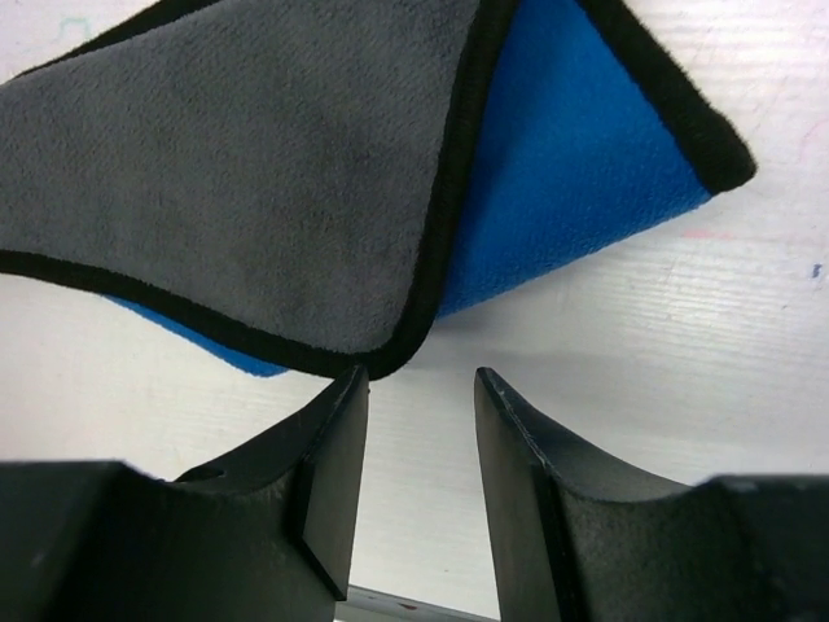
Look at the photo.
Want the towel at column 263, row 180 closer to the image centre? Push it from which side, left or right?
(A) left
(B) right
(A)
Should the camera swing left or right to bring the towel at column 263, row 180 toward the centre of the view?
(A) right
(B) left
(B)
